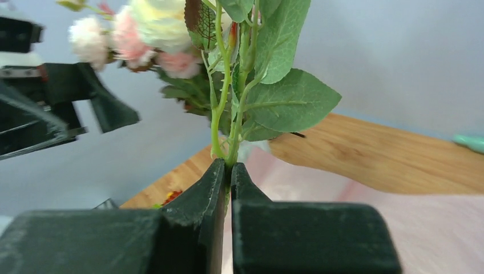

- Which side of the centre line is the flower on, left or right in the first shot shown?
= left
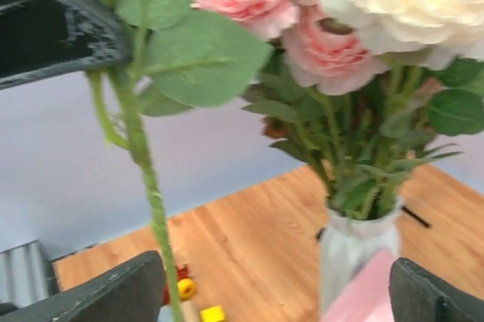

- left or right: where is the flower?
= right
